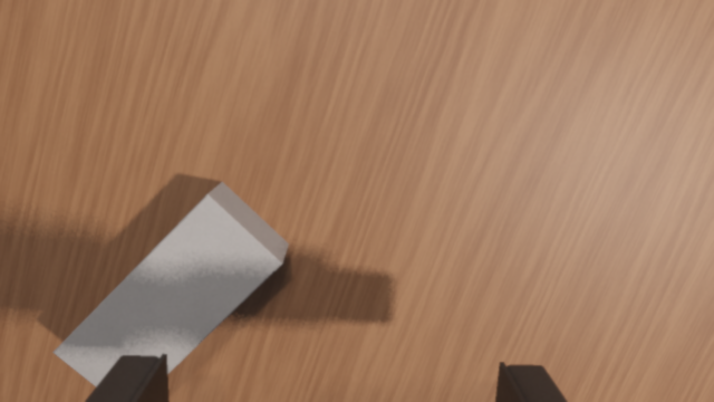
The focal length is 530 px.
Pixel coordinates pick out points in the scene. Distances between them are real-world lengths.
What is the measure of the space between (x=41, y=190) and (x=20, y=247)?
0.024 meters

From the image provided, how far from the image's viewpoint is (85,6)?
7.11 inches

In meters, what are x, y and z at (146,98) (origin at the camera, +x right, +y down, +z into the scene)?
(-0.075, -0.036, 0.188)

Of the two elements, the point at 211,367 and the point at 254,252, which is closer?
the point at 254,252

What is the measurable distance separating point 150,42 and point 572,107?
0.500ft

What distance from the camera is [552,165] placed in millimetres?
197

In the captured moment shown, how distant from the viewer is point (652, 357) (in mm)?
216

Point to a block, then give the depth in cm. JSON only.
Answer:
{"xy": [180, 288], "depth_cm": 18.0}

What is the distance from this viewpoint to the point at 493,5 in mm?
184

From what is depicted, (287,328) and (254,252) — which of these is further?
(287,328)

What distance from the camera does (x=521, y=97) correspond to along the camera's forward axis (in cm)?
19.1

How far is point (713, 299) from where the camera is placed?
0.693 feet

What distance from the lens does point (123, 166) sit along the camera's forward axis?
0.193 metres

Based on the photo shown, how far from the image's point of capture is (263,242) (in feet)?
0.592

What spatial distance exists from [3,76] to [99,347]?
10.1 cm

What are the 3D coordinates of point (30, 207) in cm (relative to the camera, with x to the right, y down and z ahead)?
(-12.1, 0.2, 19.6)

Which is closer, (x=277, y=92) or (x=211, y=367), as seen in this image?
(x=277, y=92)

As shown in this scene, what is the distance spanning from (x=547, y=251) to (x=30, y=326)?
0.203 m
